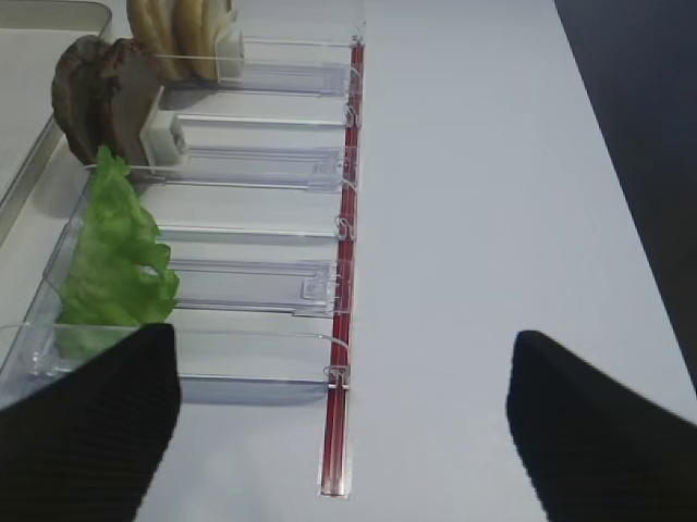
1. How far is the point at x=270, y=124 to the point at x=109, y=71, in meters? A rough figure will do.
About 0.14 meters.
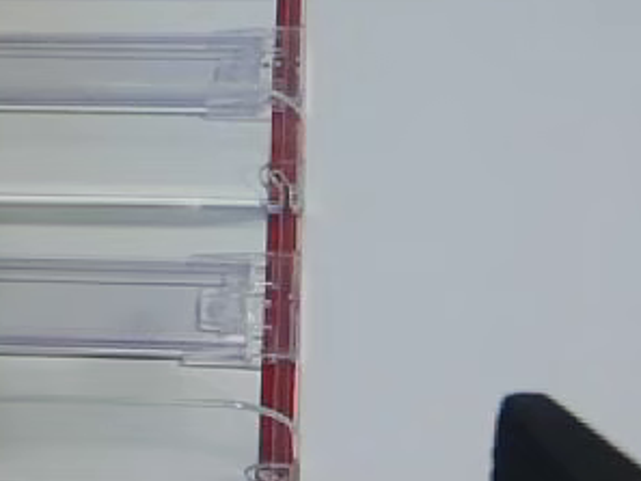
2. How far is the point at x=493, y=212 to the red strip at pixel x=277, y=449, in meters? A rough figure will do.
About 0.12 meters.
